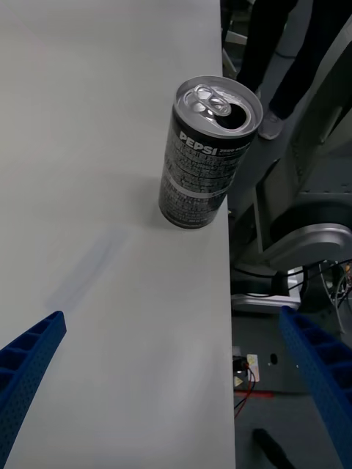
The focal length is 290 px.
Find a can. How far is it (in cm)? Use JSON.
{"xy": [209, 130], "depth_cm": 15.5}
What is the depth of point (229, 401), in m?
0.185
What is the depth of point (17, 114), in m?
0.281
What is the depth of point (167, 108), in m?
0.309
